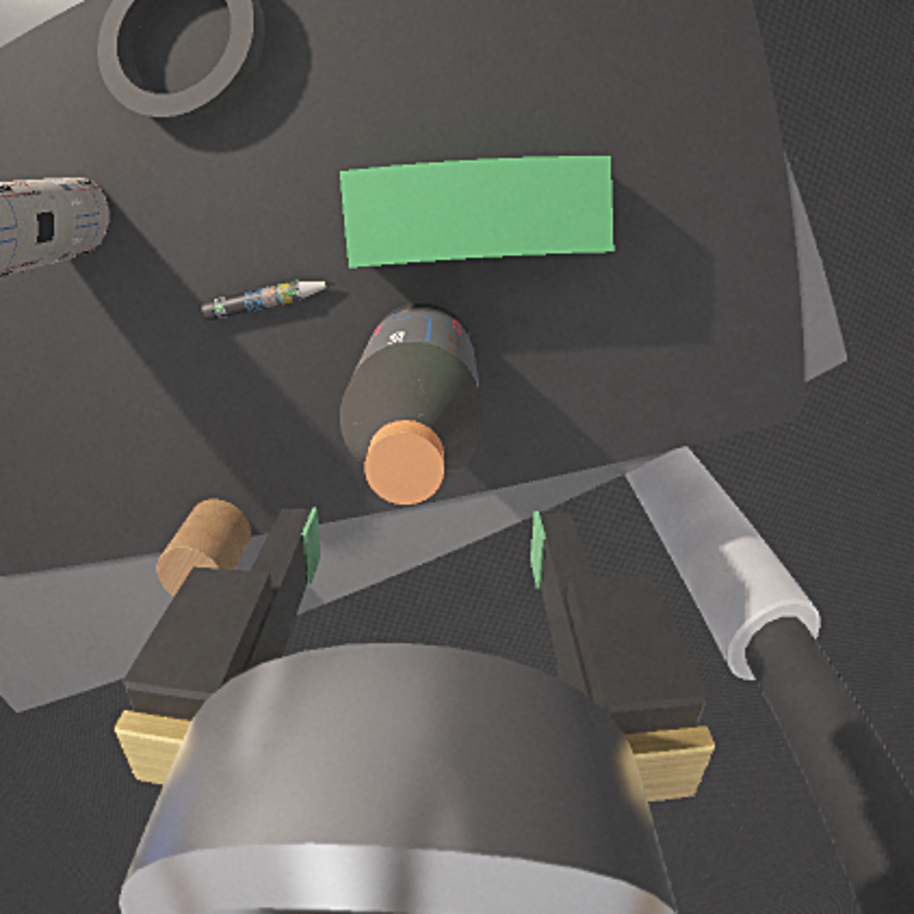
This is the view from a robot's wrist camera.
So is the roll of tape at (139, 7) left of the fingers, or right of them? left
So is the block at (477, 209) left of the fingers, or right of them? right
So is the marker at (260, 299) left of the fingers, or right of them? left
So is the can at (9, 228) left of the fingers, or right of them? left
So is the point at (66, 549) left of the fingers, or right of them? left
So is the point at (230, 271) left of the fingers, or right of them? left
